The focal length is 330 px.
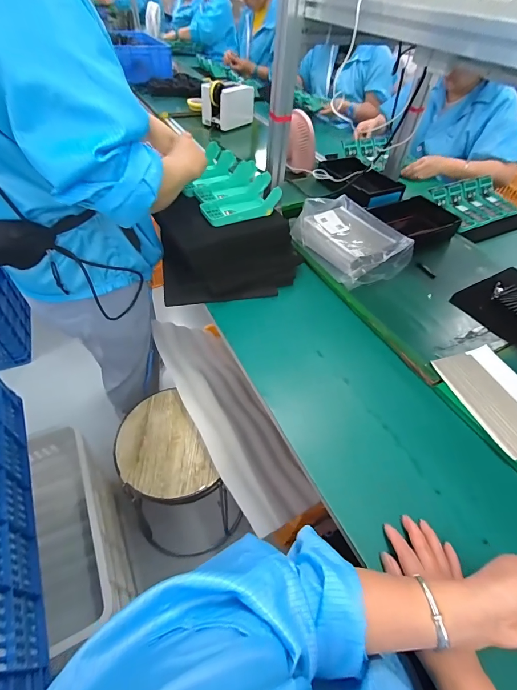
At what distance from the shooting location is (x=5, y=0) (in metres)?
0.342

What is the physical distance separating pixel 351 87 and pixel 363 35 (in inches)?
53.68

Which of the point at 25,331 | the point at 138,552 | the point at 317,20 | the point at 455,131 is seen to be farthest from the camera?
the point at 25,331

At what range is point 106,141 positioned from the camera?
0.402 meters

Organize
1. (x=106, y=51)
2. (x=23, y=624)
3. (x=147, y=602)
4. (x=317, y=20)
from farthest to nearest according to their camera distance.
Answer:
(x=317, y=20), (x=23, y=624), (x=106, y=51), (x=147, y=602)

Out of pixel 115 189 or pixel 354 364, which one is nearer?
pixel 115 189

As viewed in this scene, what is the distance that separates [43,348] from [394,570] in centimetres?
156.8

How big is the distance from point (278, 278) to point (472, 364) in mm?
425

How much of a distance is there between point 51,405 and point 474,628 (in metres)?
1.636

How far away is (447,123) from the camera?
1273mm

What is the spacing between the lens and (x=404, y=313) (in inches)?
29.57

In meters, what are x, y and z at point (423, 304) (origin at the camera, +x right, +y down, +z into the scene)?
(0.371, -0.092, 0.743)

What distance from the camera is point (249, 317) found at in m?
0.706

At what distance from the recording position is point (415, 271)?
31.54 inches

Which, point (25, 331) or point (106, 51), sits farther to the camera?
point (25, 331)

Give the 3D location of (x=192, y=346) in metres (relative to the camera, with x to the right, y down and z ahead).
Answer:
(-0.197, 0.006, 0.987)

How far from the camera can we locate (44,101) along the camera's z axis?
14.70 inches

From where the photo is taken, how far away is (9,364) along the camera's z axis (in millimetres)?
1356

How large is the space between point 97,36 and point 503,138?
52.04 inches

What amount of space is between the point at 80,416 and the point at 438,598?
5.287ft

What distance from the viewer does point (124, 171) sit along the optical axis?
0.442 metres

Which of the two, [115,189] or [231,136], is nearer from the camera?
[115,189]

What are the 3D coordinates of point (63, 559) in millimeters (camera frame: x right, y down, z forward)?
(-503, 551, 852)
